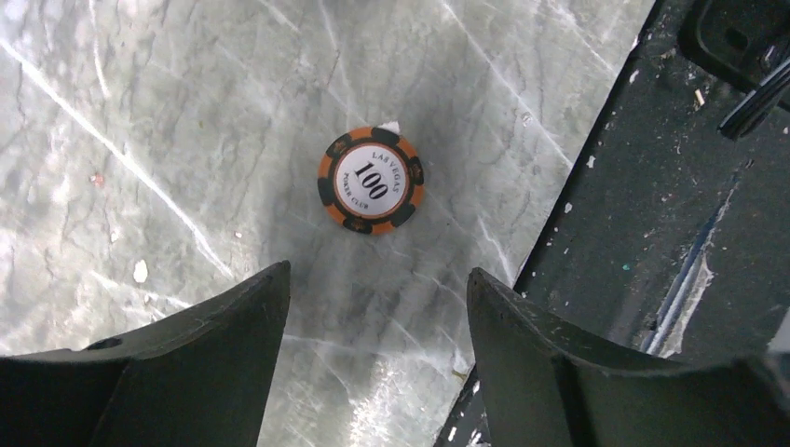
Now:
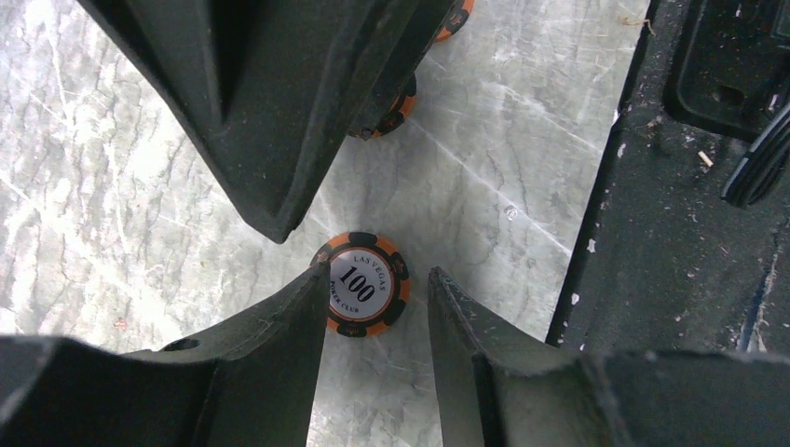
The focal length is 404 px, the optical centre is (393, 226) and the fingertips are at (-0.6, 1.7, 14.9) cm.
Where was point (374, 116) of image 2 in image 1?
out of view
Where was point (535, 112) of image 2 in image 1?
[566, 22]
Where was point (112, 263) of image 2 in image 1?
[87, 107]
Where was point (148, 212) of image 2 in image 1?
[136, 55]
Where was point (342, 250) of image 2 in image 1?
[362, 144]
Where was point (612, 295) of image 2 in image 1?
[599, 209]
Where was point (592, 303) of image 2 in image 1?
[582, 213]
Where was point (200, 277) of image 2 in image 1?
[197, 139]
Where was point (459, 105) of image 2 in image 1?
[496, 0]
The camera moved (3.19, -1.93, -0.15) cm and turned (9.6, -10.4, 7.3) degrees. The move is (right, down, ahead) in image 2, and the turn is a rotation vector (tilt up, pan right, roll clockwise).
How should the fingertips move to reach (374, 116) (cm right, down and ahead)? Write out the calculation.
Same point in image 1: out of view, so can't triangulate
Depth ≈ 14.6 cm
Right of the camera = (x − centre x) × depth / focal length = (374 − 393) × 14.6 / 404 = -0.7 cm
Down from the camera = (y − centre y) × depth / focal length = (116 − 226) × 14.6 / 404 = -4.0 cm
From the fingertips = (right, down, depth) − fingertips = (-0.7, -4.0, 14.6) − (-0.6, 1.7, 14.9) = (-0.1, -5.7, -0.3) cm
Is that point where the fingertips would close? no
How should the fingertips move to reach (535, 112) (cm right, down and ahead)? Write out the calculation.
Same point in image 1: (566, 22)
Lens distortion: small
Without the rotation = (566, 22) rotated by (-9.6, 10.4, -7.3) degrees = (619, 62)
Disparity in x = 619 − 535 = 84 px
Pixels from centre = 619 − 393 = 226 px
Depth = (focal length × move right − pixels from centre × move ahead) / disparity = (404 × 3.19 − 226 × (-0.15)) / 84 = (1288.76 − (-33.9)) / 84 = 1322.66 / 84 = 15.7 cm
Right of the camera = (x − centre x) × depth / focal length = (535 − 393) × 15.7 / 404 = 5.5 cm
Down from the camera = (y − centre y) × depth / focal length = (112 − 226) × 15.7 / 404 = -4.4 cm
From the fingertips = (right, down, depth) − fingertips = (5.5, -4.4, 15.7) − (-0.6, 1.7, 14.9) = (6.1, -6.1, 0.8) cm
Is that point where the fingertips would close? no
